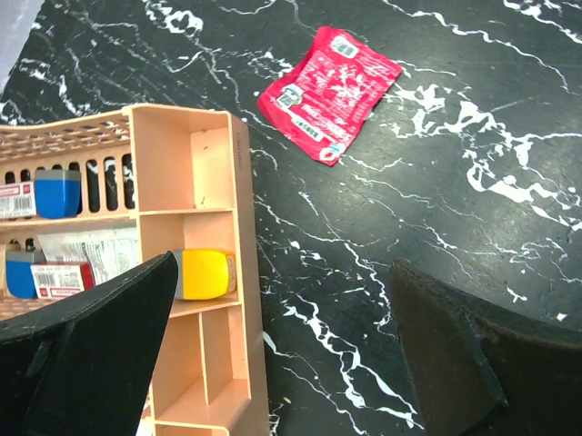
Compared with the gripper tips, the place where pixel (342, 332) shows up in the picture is lower.
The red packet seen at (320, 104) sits 0.21 m from the gripper's fingertips.
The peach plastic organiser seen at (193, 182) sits 0.23 m from the gripper's fingertips.
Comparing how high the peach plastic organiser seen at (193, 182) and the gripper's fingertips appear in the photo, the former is higher.
